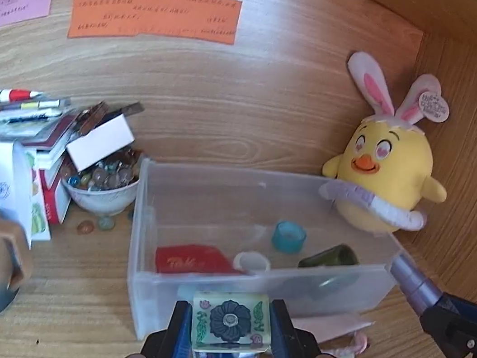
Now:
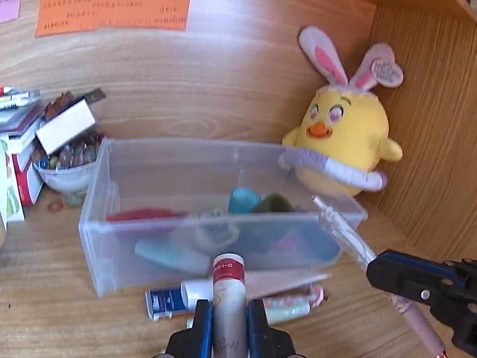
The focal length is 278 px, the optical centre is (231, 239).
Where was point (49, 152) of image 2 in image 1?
[80, 169]
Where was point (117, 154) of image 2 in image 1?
[157, 178]
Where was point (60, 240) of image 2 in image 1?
[92, 269]
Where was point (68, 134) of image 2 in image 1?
[103, 152]
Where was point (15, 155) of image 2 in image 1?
[42, 170]
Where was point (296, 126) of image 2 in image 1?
[338, 154]
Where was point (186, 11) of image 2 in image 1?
[235, 23]
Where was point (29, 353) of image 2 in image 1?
out of view
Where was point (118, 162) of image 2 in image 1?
[157, 186]
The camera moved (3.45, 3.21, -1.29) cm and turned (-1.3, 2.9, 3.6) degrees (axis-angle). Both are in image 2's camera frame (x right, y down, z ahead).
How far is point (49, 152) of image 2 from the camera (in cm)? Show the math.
In image 1: (80, 169)
Lens distortion: too large to triangulate
Depth ≈ 26.8 cm
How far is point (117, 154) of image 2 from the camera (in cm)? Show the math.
In image 1: (157, 178)
Lens distortion: too large to triangulate
Depth ≈ 29.5 cm
